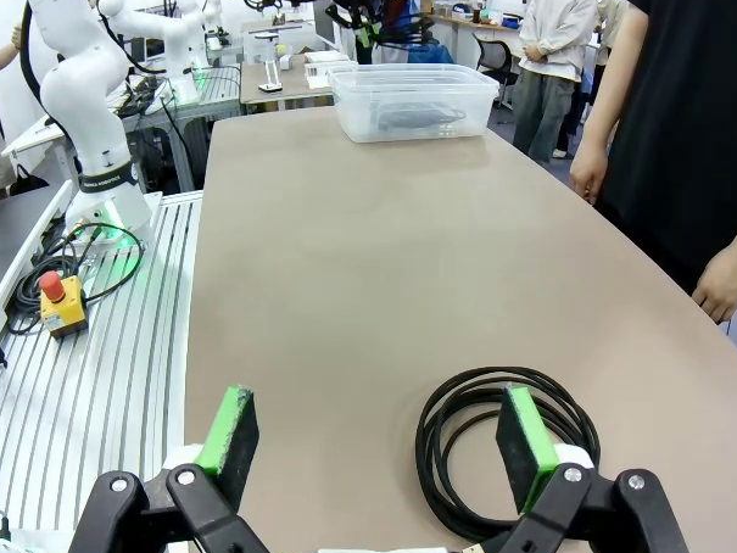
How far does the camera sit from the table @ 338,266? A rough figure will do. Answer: 52 centimetres
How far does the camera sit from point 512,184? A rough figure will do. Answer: 70 centimetres
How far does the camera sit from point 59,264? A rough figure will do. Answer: 73 centimetres
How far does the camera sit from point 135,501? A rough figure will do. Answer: 8 centimetres
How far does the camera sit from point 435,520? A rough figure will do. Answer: 28 centimetres
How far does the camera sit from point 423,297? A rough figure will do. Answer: 47 centimetres
